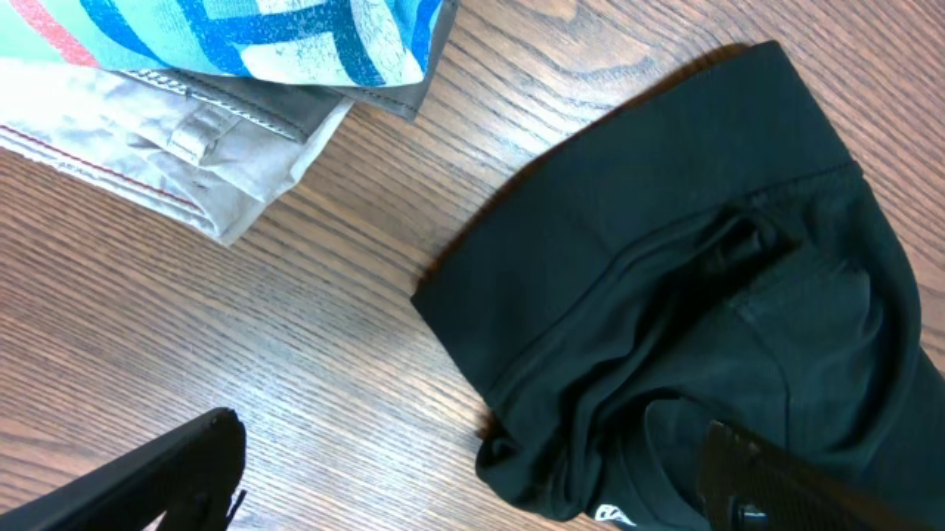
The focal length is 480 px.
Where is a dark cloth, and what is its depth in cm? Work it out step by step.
Position in the image: (674, 292)
Edge pixels: (497, 420), (909, 264)
Size in the image = √((909 - 497)² + (420 - 264)²) = 441 px
Actual size ≈ 18.6 cm
Depth = focal length × actual size / size in the image = 480 × 18.6 / 441 = 20.2 cm
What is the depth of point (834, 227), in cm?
20.2
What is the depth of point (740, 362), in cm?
19.4
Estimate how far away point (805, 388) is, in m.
0.20
